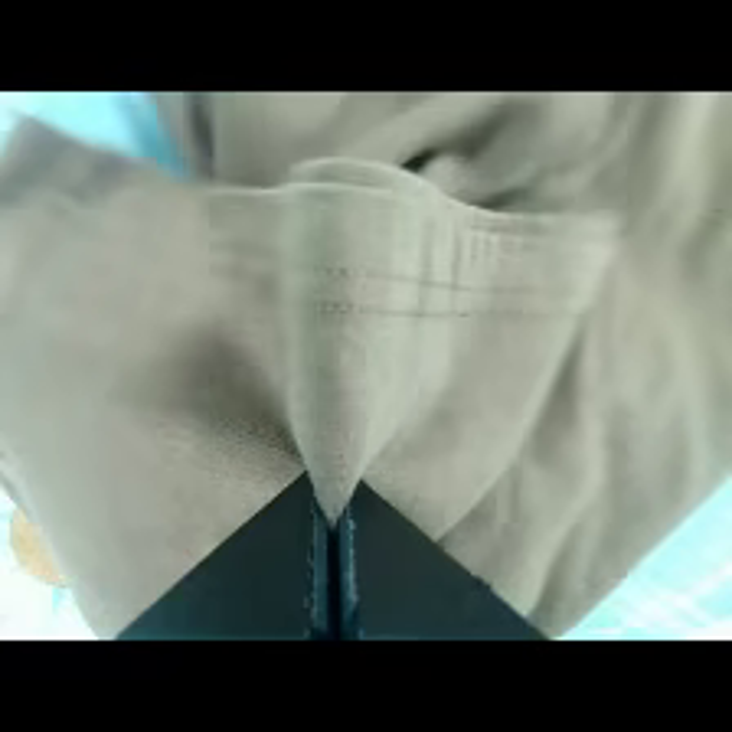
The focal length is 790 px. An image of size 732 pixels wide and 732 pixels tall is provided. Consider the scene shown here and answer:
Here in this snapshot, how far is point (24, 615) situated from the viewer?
230 millimetres

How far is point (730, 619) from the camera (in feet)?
1.004
